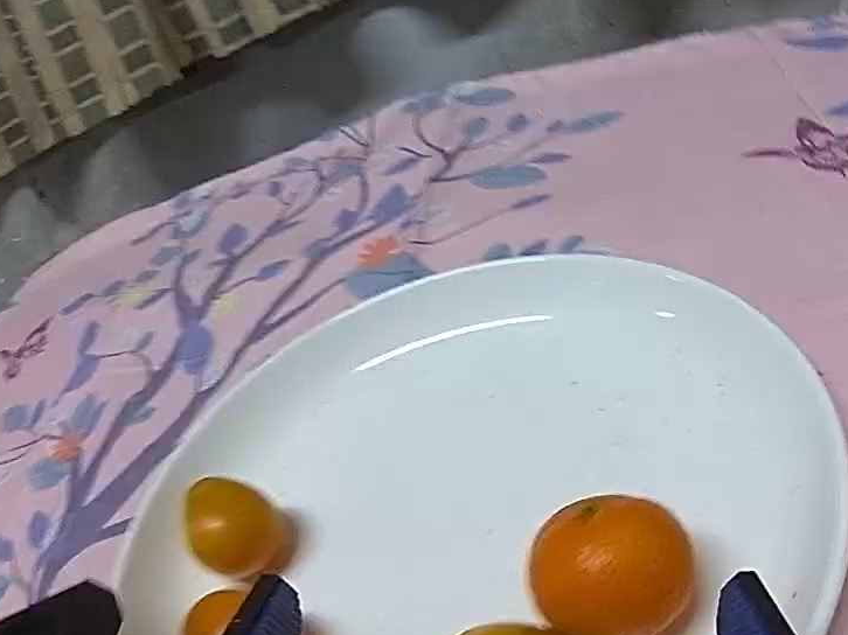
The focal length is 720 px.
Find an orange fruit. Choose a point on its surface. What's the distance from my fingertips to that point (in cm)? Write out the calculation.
Where the fingertips would meet: pixel (518, 597), depth ≈ 12.9 cm
Orange fruit: pixel (613, 565), depth ≈ 17.4 cm
Ahead = object depth - fingertip depth = 17.4 - 12.9 = 4.5 cm
Right of the fingertips ≈ 2.4 cm
Down from the fingertips ≈ 0.5 cm
Distance = sqrt(ahead^2 + right^2 + down^2) = sqrt(4.5^2 + 2.4^2 + 0.5^2) = 5.1 cm
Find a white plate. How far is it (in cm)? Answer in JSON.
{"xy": [419, 433], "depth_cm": 28.9}
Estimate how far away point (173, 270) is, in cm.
50.3
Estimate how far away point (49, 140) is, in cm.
96.3
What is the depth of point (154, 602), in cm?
23.7
